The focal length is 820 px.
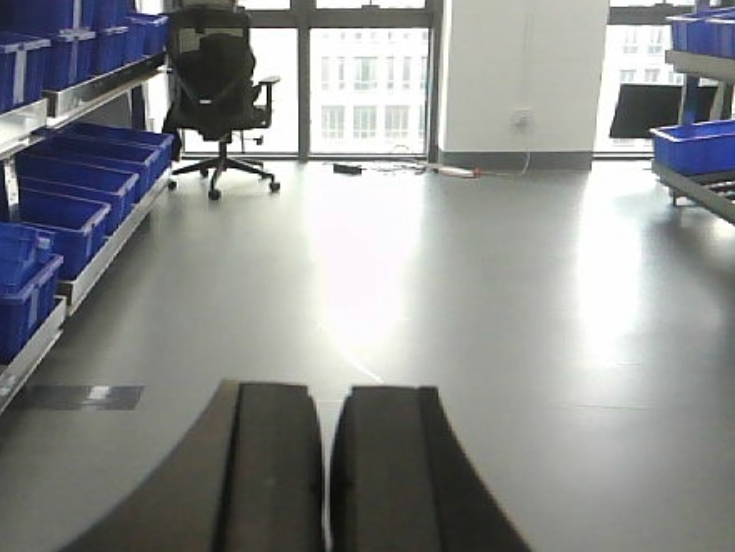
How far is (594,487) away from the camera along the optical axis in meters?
1.791

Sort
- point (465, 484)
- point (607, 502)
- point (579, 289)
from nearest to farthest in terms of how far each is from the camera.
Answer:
point (465, 484) < point (607, 502) < point (579, 289)

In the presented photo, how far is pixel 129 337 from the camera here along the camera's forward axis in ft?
8.157

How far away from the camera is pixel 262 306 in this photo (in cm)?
275.2

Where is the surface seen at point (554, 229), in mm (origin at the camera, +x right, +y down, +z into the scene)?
(806, -205, 3663)

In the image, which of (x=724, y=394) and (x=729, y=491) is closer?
(x=729, y=491)

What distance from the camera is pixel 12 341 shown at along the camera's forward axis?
177.9 centimetres

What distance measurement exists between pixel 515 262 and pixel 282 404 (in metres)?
3.164

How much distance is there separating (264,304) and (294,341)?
0.333 m

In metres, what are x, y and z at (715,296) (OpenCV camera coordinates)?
(1.162, 0.065, 2.890)

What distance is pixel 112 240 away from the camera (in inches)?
105.54

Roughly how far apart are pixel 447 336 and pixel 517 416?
1.633 ft

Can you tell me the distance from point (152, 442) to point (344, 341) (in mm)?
749

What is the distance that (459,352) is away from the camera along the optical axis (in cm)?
242.0

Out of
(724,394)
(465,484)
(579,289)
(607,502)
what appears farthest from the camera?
(579,289)

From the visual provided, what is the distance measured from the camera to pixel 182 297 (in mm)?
2813

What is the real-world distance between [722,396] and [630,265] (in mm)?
1048

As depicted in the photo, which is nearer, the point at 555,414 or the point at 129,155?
the point at 555,414

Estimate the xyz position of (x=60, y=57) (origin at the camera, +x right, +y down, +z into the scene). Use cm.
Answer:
(-81.6, -58.2, 213.8)

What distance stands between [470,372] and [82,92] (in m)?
1.386

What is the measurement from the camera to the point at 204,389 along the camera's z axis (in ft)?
7.096

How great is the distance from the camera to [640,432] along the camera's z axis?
6.608ft

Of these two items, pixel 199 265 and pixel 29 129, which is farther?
pixel 199 265
